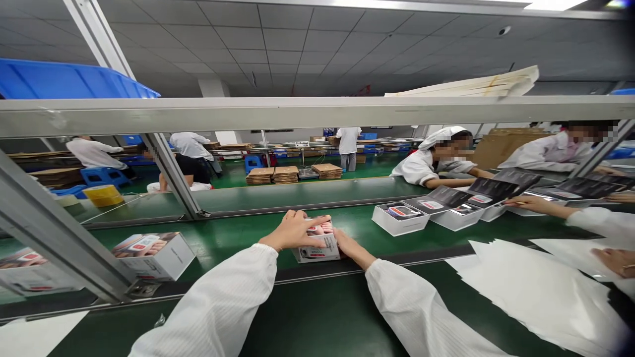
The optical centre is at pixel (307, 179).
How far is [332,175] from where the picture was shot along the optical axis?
3.116m

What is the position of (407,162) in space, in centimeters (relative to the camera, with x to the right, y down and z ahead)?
(72.2, -16.1, 112.8)

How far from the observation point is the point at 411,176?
3.274 ft

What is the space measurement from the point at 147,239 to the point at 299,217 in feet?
1.303

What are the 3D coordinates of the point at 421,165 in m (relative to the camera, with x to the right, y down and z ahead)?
(0.740, -0.122, 1.007)

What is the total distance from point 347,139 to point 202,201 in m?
2.963

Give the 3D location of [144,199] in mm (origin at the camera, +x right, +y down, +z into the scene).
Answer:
(-1032, 166, 985)

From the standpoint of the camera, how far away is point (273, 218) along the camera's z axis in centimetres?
61.5

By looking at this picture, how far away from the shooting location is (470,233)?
596 millimetres

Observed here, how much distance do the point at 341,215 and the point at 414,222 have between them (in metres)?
0.277

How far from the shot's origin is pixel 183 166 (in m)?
1.621

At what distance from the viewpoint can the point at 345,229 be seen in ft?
2.019

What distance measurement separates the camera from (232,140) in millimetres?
5309

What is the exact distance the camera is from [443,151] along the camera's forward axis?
3.264 feet

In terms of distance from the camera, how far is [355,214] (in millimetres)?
705
